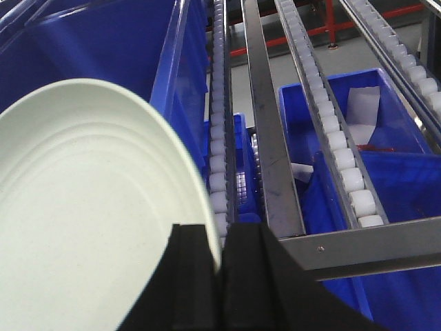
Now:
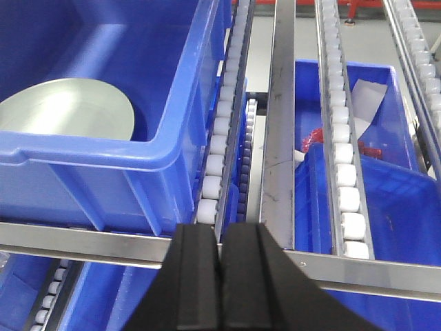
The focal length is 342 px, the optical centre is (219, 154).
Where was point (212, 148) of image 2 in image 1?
[213, 169]
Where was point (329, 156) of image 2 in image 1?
[324, 147]
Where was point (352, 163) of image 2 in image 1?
[347, 147]
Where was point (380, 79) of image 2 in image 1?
[371, 82]
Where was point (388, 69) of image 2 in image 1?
[376, 71]
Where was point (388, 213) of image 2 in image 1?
[417, 205]
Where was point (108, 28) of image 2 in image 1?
hidden
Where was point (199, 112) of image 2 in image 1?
[188, 132]
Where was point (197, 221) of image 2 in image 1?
hidden
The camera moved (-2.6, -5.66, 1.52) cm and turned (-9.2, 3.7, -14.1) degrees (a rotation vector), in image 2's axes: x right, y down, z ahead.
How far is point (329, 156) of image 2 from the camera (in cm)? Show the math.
Match in image 1: (324, 147)
Lens distortion: small
Without the rotation = (324, 147) rotated by (9.2, -3.7, 14.1) degrees = (307, 116)
Shift in y = 116 - 156 = -40 px
Pixels from centre = 116 - 154 = -38 px
Depth = (focal length * move down - pixels from centre * move ahead) / shift = (342 * (-5.66) - (-38) * 1.52) / (-40) = (-1935.72 - (-57.76)) / (-40) = -1877.96 / (-40) = 46.9 cm
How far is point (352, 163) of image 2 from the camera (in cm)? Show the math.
Match in image 1: (347, 147)
Lens distortion: small
Without the rotation = (347, 147) rotated by (9.2, -3.7, 14.1) degrees = (328, 121)
Shift in y = 121 - 163 = -42 px
Pixels from centre = 121 - 154 = -33 px
Depth = (focal length * move down - pixels from centre * move ahead) / shift = (342 * (-5.66) - (-33) * 1.52) / (-42) = (-1935.72 - (-50.16)) / (-42) = -1885.56 / (-42) = 44.9 cm
